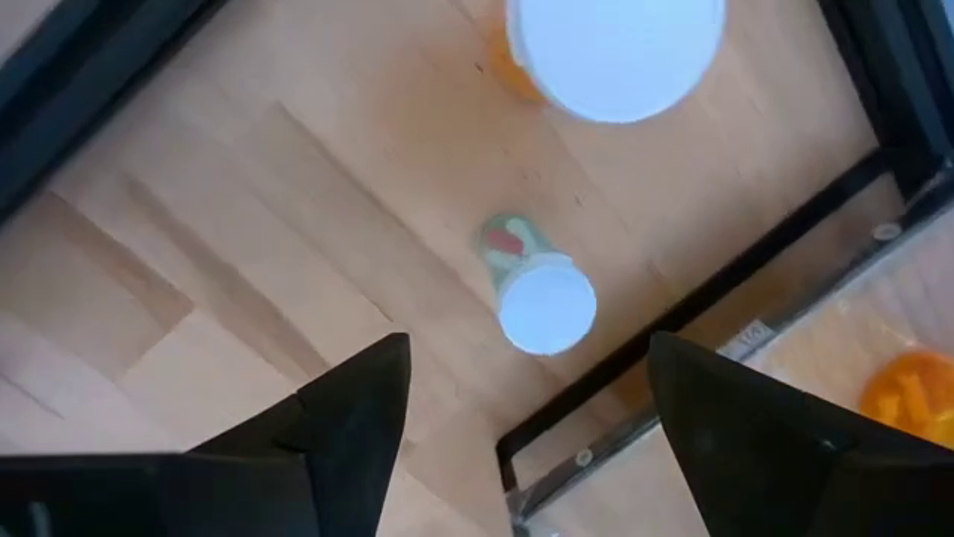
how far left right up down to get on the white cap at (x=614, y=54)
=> Right 1.8cm, up 6.4cm.
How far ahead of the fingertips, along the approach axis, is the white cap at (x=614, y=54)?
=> Around 1.4cm.
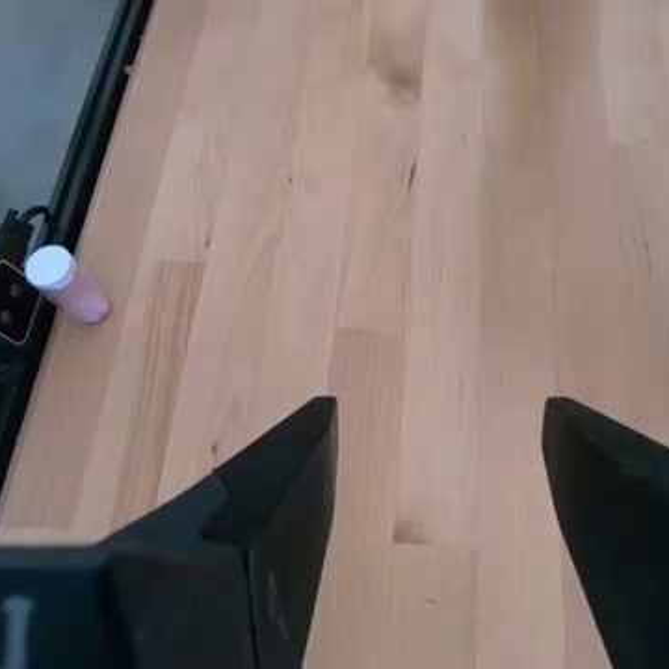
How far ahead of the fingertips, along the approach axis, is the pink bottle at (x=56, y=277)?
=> Around 23.2cm.
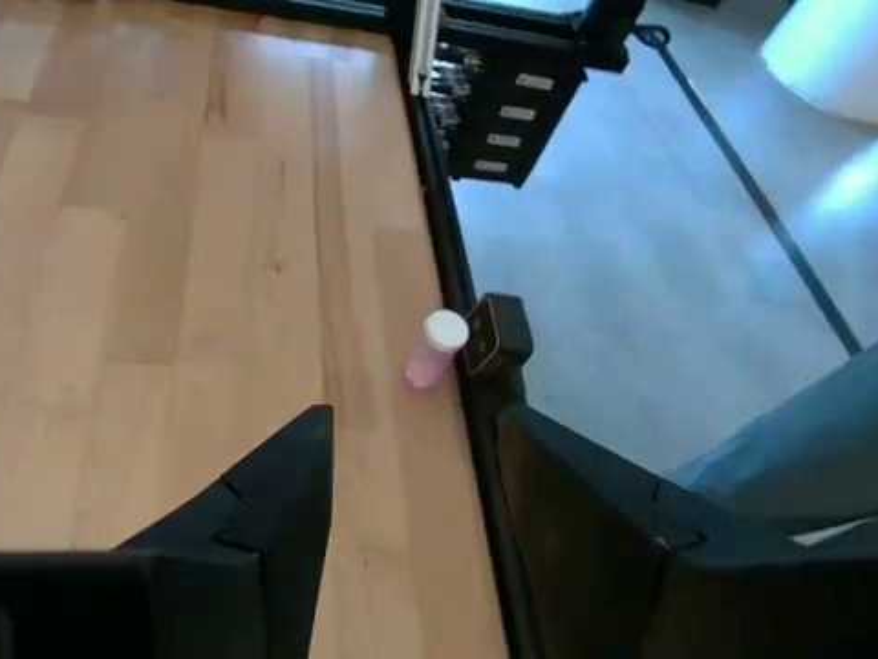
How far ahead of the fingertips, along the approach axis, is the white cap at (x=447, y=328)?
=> Around 24.5cm.
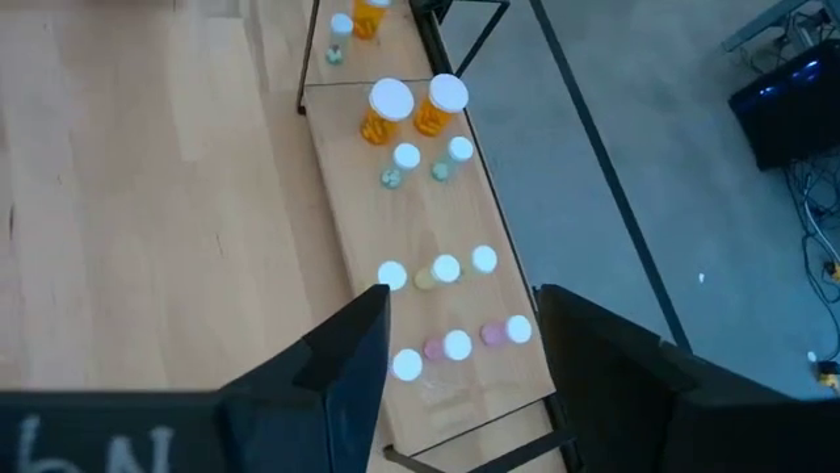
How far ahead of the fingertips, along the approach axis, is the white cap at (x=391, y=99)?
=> Around 35.5cm.
